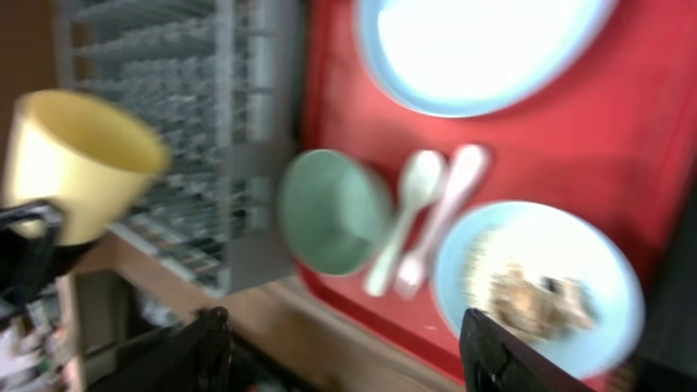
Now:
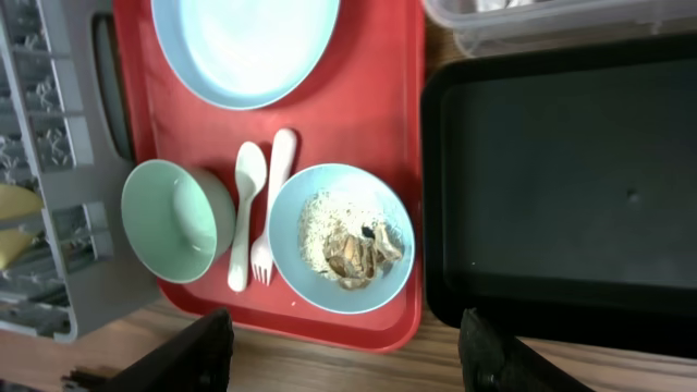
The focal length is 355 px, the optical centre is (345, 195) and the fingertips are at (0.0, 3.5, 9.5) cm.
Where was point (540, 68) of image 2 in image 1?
out of view
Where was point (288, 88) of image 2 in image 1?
[494, 104]
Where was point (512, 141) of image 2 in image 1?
out of view
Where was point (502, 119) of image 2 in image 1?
out of view
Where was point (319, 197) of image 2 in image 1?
[497, 230]
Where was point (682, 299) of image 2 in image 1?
out of view
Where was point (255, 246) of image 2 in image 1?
[405, 258]
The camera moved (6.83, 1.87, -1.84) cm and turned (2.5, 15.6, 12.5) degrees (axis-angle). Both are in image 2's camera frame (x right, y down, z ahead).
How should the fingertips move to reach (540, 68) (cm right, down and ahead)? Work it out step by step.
Match in image 1: out of view, so can't triangulate
Depth by eye ≈ 23.0 cm
Right of the camera ≈ 12.8 cm
Down from the camera ≈ -8.3 cm
Offset = (right, down, depth) - fingertips = (12.8, -8.3, 23.0) - (0.0, 3.5, 9.5) = (12.8, -11.8, 13.5) cm
Would closing now pinch that exact spot? no
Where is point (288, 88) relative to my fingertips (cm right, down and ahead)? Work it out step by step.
Match in image 1: (494, 104)
Lens distortion: small
Without the rotation = (494, 104) rotated by (-2.5, -15.6, -12.5) degrees = (370, 108)
Disparity in x = 370 - 288 = 82 px
Pixels from centre = 370 - 345 = 25 px
Depth = (focal length · move right - pixels from centre · move ahead) / disparity = (355 · 6.83 - 25 · (-1.84)) / 82 = (2424.65 - (-46)) / 82 = 2470.65 / 82 = 30.1 cm
Right of the camera = (x - centre x) · depth / focal length = (288 - 345) · 30.1 / 355 = -4.8 cm
Down from the camera = (y - centre y) · depth / focal length = (88 - 195) · 30.1 / 355 = -9.1 cm
Offset = (right, down, depth) - fingertips = (-4.8, -9.1, 30.1) - (0.0, 3.5, 9.5) = (-4.8, -12.6, 20.6) cm
Would closing now pinch that exact spot? no
